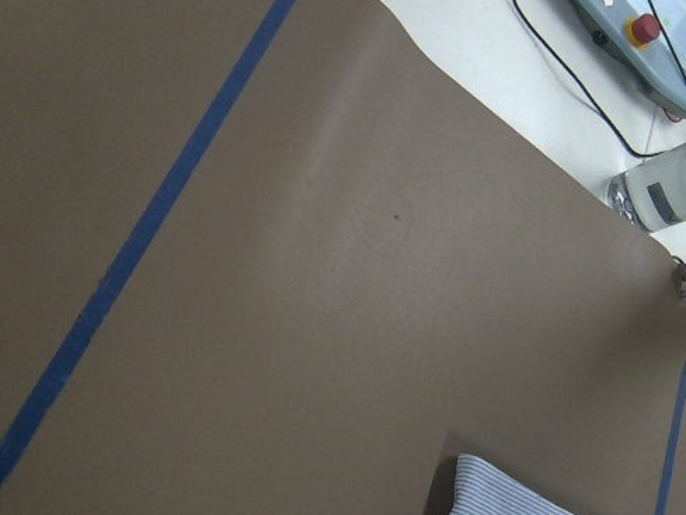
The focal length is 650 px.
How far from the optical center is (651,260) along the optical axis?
1.664 feet

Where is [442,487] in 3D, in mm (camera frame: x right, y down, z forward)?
(58, 134, 373)

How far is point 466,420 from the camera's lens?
0.391 metres

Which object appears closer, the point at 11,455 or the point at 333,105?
the point at 11,455

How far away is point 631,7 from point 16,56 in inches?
24.37

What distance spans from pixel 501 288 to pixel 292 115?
0.174m

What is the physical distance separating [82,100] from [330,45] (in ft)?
0.499

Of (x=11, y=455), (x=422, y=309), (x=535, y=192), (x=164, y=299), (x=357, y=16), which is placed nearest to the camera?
(x=11, y=455)

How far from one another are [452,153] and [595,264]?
14.2 cm

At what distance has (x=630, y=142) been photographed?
699 mm

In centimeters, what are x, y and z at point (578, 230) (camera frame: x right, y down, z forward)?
(17.3, -2.0, 47.4)

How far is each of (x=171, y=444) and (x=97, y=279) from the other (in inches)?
3.33

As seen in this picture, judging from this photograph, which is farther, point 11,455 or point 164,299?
point 164,299

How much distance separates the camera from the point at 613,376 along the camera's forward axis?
1.504ft

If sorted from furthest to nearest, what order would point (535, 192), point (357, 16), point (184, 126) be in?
1. point (535, 192)
2. point (357, 16)
3. point (184, 126)

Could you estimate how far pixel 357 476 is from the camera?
34.8 cm

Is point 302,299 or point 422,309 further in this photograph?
point 422,309

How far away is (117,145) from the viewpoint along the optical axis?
0.330 m

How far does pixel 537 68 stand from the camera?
25.75 inches

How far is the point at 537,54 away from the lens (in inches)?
25.93

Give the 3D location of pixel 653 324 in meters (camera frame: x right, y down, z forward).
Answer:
(0.239, 0.052, 0.491)

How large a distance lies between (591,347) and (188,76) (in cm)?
31.9

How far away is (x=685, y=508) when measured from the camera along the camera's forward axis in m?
0.464
